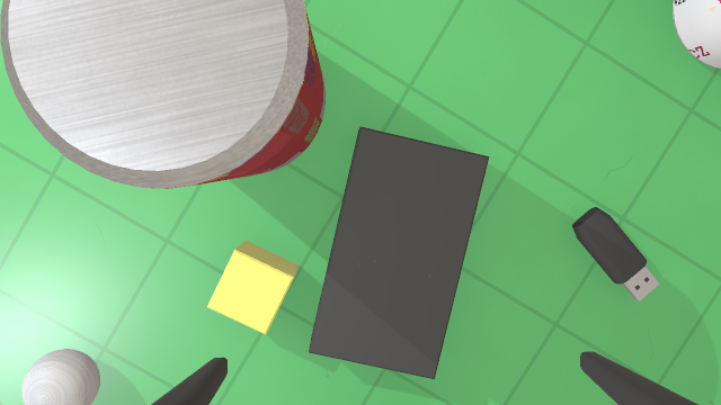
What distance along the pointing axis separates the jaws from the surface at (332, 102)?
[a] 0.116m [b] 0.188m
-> [a]
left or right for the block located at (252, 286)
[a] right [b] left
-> [b]
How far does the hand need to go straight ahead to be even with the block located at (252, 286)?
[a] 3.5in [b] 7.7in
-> [a]
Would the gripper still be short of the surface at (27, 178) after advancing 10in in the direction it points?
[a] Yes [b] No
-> [b]
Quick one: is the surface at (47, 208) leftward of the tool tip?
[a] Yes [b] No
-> [a]
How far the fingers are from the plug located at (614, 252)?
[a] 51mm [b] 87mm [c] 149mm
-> [c]
